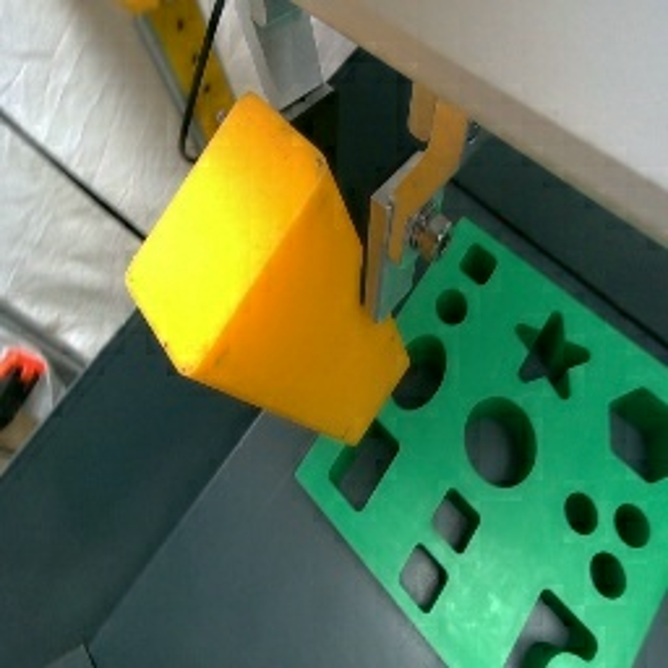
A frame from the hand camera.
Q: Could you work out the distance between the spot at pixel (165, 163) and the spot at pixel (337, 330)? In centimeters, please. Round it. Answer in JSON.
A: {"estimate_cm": 28}
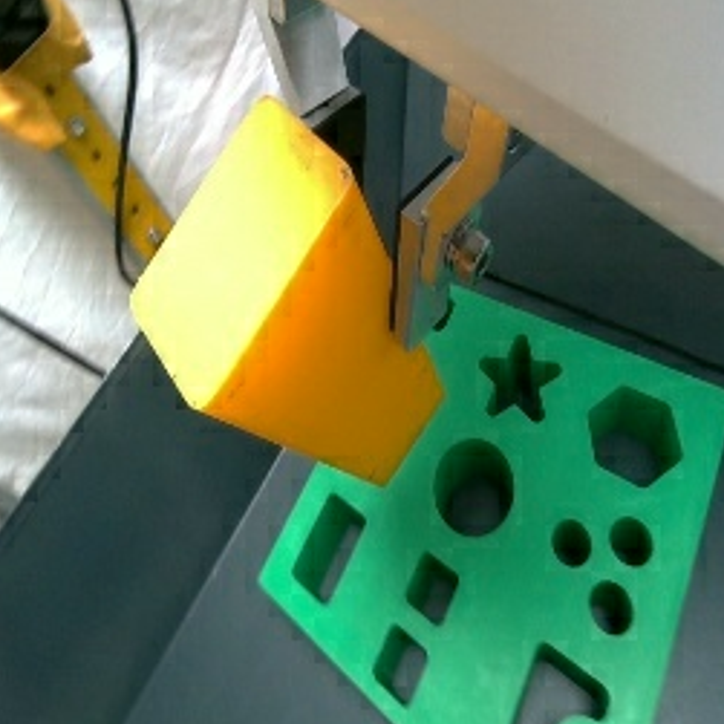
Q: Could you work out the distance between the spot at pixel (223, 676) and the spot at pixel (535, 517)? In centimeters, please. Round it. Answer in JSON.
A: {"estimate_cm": 25}
